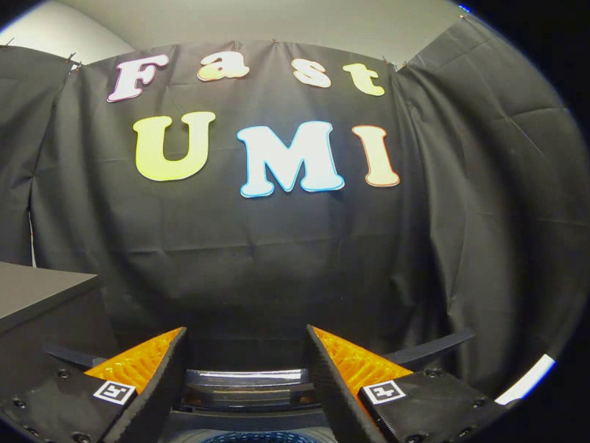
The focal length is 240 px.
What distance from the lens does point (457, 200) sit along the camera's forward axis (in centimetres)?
75.0

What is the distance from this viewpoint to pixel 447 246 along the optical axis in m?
0.731

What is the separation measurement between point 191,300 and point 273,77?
1.049 meters

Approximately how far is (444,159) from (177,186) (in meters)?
1.034

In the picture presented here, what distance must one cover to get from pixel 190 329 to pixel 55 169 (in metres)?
0.890

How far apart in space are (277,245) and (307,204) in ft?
0.605

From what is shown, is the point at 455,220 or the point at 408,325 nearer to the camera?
the point at 455,220

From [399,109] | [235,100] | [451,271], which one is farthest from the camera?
[399,109]

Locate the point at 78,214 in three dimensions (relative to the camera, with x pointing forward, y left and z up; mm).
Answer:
(610, 769, 47)

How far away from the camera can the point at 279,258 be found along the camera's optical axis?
76.4 centimetres

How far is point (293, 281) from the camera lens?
76.7cm

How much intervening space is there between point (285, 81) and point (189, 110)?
41.5cm

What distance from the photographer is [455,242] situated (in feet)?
2.357

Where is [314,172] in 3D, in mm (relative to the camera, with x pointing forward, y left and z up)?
(808, -69, 189)

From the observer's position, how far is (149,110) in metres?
0.735

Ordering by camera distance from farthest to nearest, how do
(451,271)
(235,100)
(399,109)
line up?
1. (399,109)
2. (235,100)
3. (451,271)

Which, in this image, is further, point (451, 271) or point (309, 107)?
point (309, 107)

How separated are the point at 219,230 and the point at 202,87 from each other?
2.265ft

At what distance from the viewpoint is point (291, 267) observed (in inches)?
30.18

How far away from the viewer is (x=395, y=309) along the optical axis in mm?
890

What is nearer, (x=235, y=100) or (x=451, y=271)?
(x=451, y=271)

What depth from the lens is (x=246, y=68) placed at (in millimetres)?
840

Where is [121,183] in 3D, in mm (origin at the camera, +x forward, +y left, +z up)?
(688, 603, 169)
